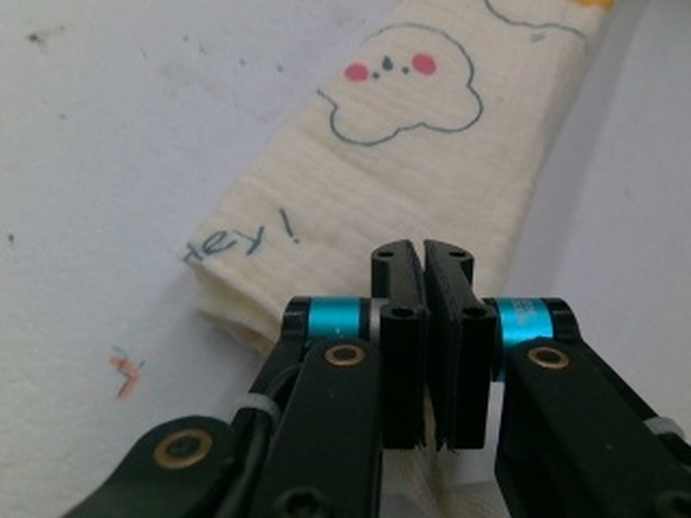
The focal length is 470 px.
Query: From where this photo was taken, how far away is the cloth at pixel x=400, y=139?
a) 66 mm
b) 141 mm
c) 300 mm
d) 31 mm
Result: b)
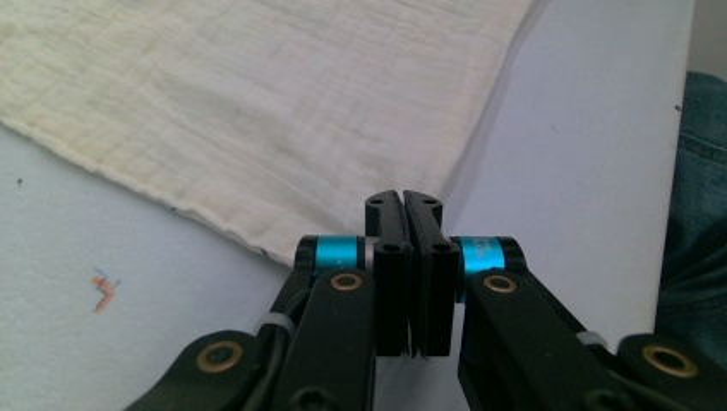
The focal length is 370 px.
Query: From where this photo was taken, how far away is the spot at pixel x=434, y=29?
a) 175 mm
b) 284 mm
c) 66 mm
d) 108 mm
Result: a)
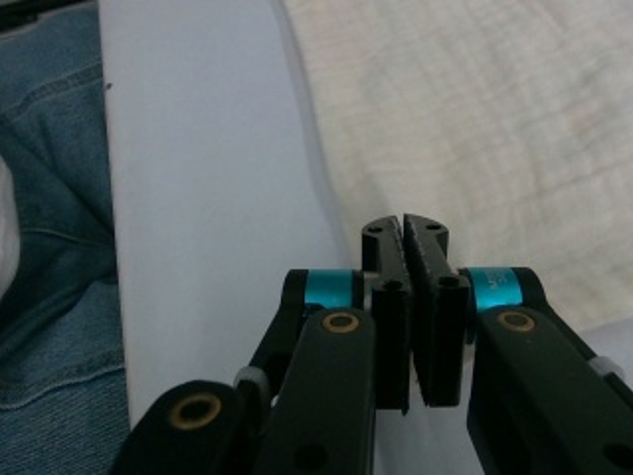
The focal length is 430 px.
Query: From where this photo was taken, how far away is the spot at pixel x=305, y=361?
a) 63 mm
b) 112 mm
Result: a)
